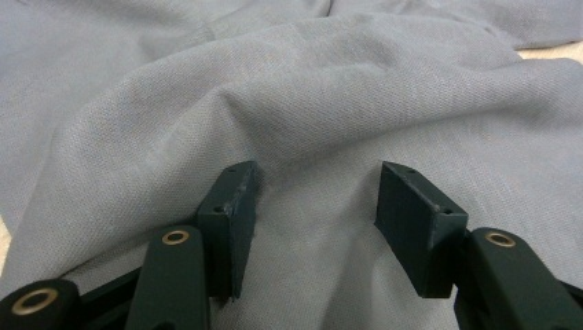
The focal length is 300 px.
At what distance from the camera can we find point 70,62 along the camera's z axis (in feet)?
0.464

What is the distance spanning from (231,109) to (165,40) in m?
0.078

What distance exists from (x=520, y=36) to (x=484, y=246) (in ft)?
0.509

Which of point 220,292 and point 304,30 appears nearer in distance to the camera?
point 220,292

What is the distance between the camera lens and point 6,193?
0.381 feet

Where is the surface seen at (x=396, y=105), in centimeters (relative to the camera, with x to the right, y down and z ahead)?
(3.3, -1.9, 9.5)

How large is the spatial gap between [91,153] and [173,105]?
2.7cm

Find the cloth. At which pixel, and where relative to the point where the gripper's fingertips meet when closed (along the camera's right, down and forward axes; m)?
[310,88], offset (0.001, -0.019, -0.015)

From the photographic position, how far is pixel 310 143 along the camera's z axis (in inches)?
3.74

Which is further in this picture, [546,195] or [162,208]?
[546,195]

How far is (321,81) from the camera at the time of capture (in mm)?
94

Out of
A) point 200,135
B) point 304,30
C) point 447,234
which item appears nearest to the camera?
point 447,234

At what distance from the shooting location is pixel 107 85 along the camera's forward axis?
0.450ft

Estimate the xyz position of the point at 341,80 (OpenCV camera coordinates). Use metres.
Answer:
(0.016, -0.027, 0.095)

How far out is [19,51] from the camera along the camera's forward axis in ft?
0.468

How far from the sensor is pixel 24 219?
86mm

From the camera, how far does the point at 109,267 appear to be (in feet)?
0.287

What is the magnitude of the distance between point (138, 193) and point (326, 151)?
5.8 centimetres
